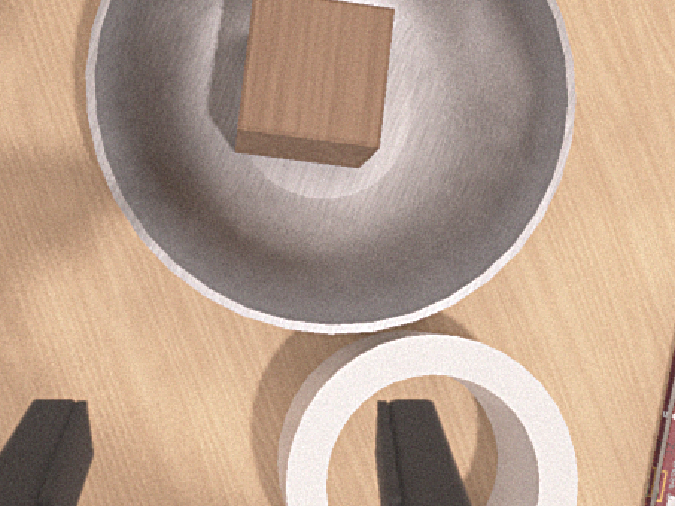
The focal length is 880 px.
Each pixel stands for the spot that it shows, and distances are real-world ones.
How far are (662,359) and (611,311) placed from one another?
29 mm

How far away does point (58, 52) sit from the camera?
34.8 centimetres

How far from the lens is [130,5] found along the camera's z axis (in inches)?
12.61

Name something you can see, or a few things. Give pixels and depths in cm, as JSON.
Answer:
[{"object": "bowl", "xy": [324, 219], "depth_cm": 35.4}, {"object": "block", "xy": [315, 79], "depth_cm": 30.5}]

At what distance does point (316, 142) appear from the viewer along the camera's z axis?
310mm

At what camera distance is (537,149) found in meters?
0.338

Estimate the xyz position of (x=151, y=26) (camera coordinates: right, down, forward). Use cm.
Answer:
(-7.0, -8.6, 33.2)

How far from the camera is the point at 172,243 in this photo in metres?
0.317

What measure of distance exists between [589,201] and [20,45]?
9.45 inches

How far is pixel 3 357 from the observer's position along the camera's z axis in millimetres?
339

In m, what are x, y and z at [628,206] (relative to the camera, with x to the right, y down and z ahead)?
(0.122, -0.020, 0.375)

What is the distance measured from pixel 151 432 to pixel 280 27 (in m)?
0.163

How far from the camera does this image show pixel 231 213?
345 mm

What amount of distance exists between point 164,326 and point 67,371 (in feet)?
0.135

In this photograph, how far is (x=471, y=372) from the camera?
313mm
